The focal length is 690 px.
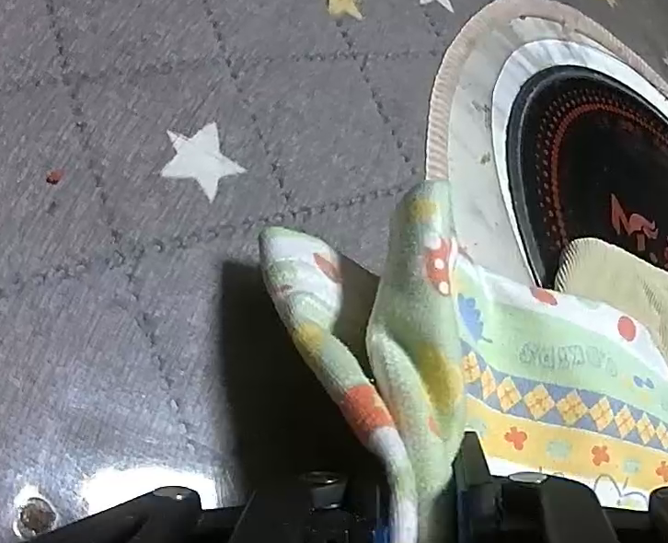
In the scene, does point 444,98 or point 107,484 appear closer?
point 107,484

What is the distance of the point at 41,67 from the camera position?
16.9 cm

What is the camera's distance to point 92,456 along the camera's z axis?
13.6 centimetres

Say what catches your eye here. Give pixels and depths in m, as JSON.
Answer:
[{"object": "patterned cloth", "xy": [566, 398], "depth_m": 0.182}]

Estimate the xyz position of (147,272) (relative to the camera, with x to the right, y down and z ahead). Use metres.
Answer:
(-0.045, 0.000, 0.162)

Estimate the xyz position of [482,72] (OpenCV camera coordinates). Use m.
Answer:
(0.063, -0.087, 0.282)

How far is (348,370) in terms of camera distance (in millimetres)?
144

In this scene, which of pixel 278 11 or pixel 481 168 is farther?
pixel 481 168

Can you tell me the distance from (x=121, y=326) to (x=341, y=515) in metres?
0.075

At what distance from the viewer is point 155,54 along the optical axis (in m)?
0.191

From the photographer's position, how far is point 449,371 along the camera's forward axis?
5.62 inches

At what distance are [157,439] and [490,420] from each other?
86 millimetres

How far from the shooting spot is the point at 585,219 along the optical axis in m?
0.280

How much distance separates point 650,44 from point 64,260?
409mm

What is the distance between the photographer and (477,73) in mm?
279

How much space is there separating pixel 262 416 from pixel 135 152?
0.250 feet

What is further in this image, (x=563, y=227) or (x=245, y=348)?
(x=563, y=227)

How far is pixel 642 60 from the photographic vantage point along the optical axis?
1.288ft
